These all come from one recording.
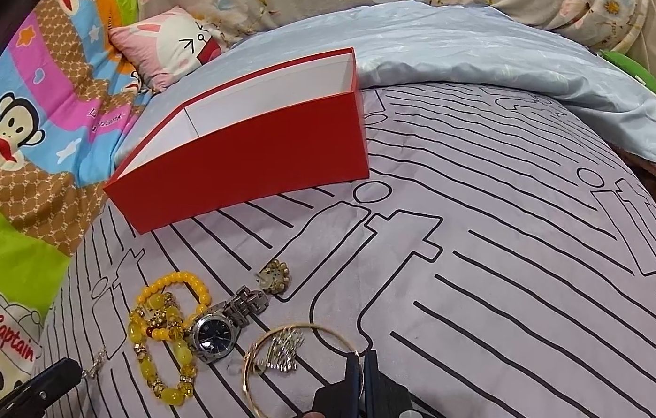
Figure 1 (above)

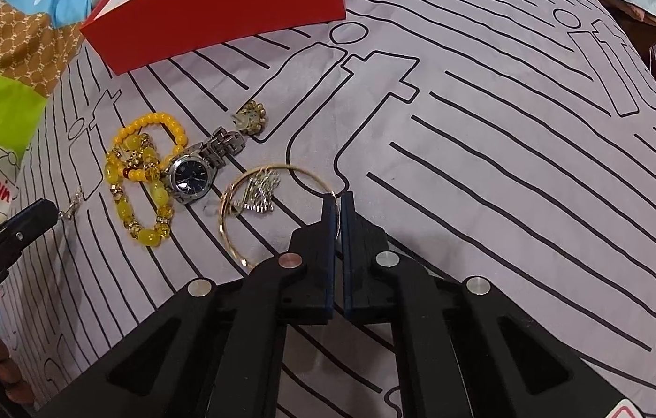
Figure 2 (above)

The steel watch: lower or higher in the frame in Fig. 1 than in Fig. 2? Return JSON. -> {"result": "lower"}
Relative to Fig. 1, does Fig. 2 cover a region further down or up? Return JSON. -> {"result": "down"}
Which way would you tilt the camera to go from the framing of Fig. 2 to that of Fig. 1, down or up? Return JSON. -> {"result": "up"}
